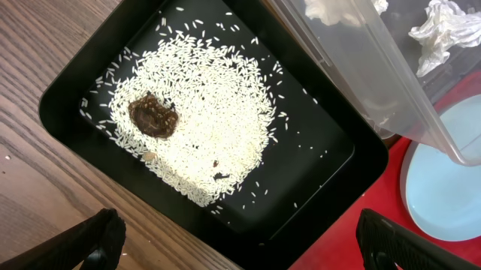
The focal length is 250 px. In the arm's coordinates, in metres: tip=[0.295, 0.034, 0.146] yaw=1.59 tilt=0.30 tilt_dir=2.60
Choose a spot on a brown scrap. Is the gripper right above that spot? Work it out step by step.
Brown scrap: pixel (154, 118)
Where the gripper would land: (215, 138)
Gap right in the picture ~ -0.056 m
Gap up in the picture ~ 0.022 m
Picture right, in the arm's axes = (cos(yaw), sin(yaw)) = (cos(1.59), sin(1.59)) = (-0.019, 1.000)
Picture up, in the arm's axes = (-sin(yaw), cos(yaw)) = (-1.000, -0.019)
Move = gap right * picture right + gap up * picture up = -0.056 * (-0.019, 1.000) + 0.022 * (-1.000, -0.019) = (-0.021, -0.056) m
Target = tip + move = (0.295, 0.034) + (-0.021, -0.056) = (0.274, -0.022) m
Distance to move = sqrt((-0.021)**2 + (-0.056)**2) = 0.060 m
Lined up (within 0.02 m)? 0.060 >= 0.02, so no
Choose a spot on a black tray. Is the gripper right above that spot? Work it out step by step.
Black tray: pixel (263, 235)
Where the gripper would land: (215, 138)
Gap right in the picture ~ 0.055 m
Gap up in the picture ~ -0.119 m
Picture right, in the arm's axes = (cos(yaw), sin(yaw)) = (cos(1.59), sin(1.59)) = (-0.019, 1.000)
Picture up, in the arm's axes = (-sin(yaw), cos(yaw)) = (-1.000, -0.019)
Move = gap right * picture right + gap up * picture up = 0.055 * (-0.019, 1.000) + (-0.119) * (-1.000, -0.019) = (0.118, 0.057) m
Target = tip + move = (0.295, 0.034) + (0.118, 0.057) = (0.413, 0.091) m
Distance to move = sqrt(0.118**2 + 0.057**2) = 0.131 m
Lined up (within 0.02 m)? 0.131 >= 0.02, so no
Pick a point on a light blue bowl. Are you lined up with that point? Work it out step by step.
Light blue bowl: pixel (440, 183)
Where the gripper would land: (215, 138)
Gap right in the picture ~ 0.282 m
Gap up in the picture ~ -0.066 m
Picture right, in the arm's axes = (cos(yaw), sin(yaw)) = (cos(1.59), sin(1.59)) = (-0.019, 1.000)
Picture up, in the arm's axes = (-sin(yaw), cos(yaw)) = (-1.000, -0.019)
Move = gap right * picture right + gap up * picture up = 0.282 * (-0.019, 1.000) + (-0.066) * (-1.000, -0.019) = (0.061, 0.283) m
Target = tip + move = (0.295, 0.034) + (0.061, 0.283) = (0.356, 0.317) m
Distance to move = sqrt(0.061**2 + 0.283**2) = 0.289 m
Lined up (within 0.02 m)? 0.289 >= 0.02, so no
